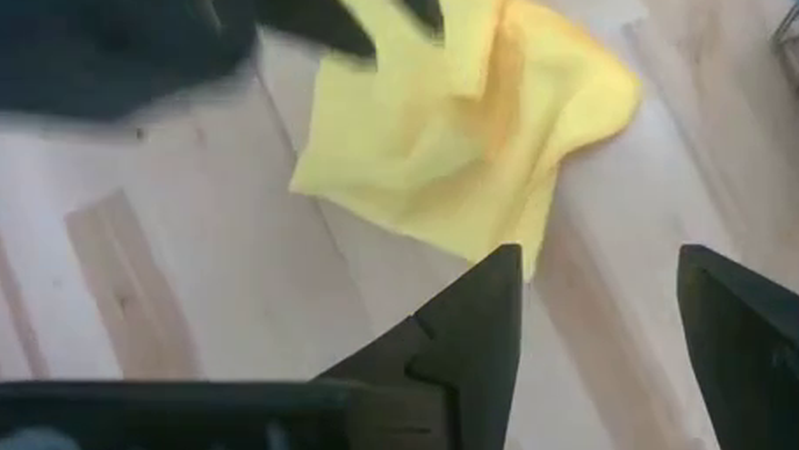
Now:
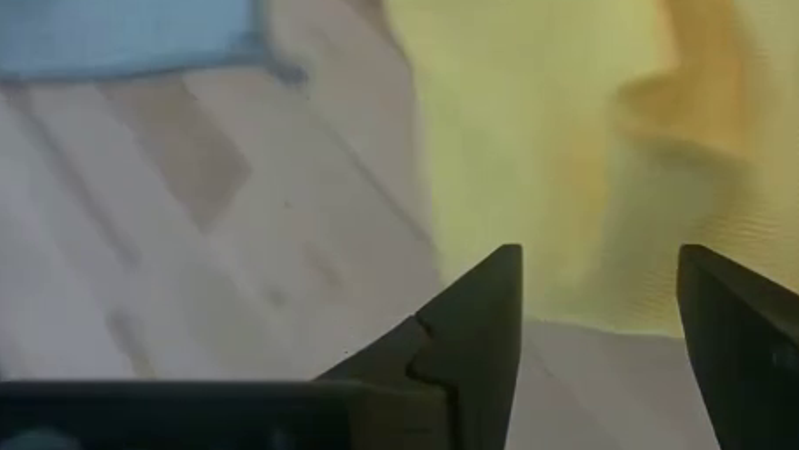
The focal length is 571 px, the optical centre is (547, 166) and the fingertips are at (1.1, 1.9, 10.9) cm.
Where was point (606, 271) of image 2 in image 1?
[404, 187]
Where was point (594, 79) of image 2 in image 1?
[438, 86]
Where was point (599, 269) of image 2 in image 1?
[400, 184]
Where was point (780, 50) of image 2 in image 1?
[531, 114]
